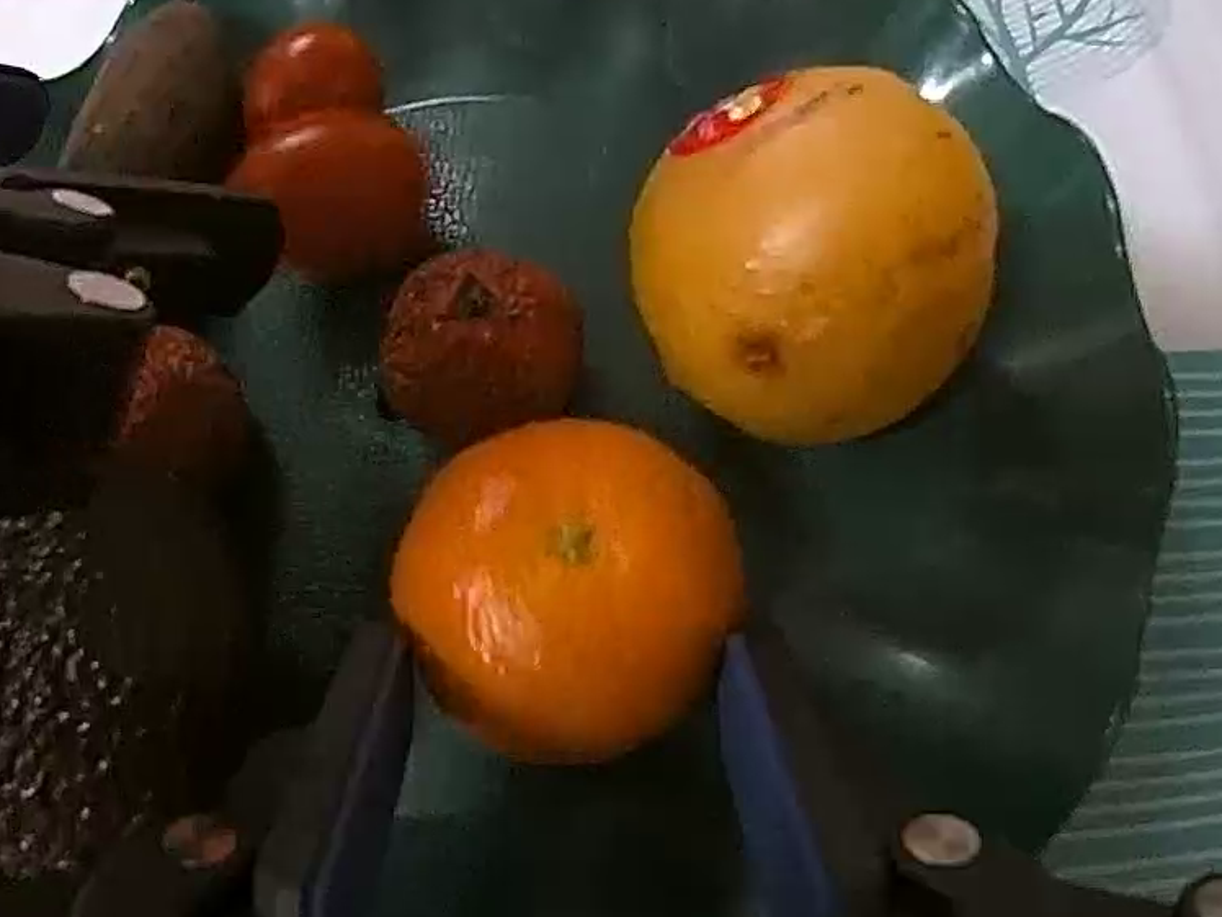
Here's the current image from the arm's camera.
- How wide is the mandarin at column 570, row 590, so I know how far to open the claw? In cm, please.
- 3.9 cm
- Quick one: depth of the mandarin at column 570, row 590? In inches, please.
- 4.1 in
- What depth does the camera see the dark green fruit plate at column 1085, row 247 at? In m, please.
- 0.139 m
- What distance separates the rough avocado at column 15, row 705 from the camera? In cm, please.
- 10.6 cm
